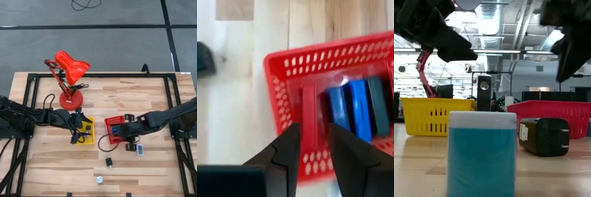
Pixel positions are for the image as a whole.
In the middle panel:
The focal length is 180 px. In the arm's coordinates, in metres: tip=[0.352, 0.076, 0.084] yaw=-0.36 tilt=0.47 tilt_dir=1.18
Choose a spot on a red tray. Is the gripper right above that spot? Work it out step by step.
Red tray: pixel (287, 76)
Spot straight below the gripper: (308, 126)
Offset right in the image ≈ -0.022 m
Offset up in the image ≈ 0.053 m
Image right, in the arm's axes = (cos(yaw), sin(yaw)) = (cos(-0.36), sin(-0.36)) = (0.936, -0.352)
Image up, in the arm's axes = (-sin(yaw), cos(yaw)) = (0.352, 0.936)
Move = offset right * image right + offset up * image up = -0.022 * (0.936, -0.352) + 0.053 * (0.352, 0.936) = (-0.002, 0.057) m
New position = tip + move = (0.352, 0.076) + (-0.002, 0.057) = (0.350, 0.133) m
Distance to move = sqrt((-0.002)^2 + 0.057^2) = 0.057 m
Lined up (within 0.02 m)? 0.057 >= 0.02, so no
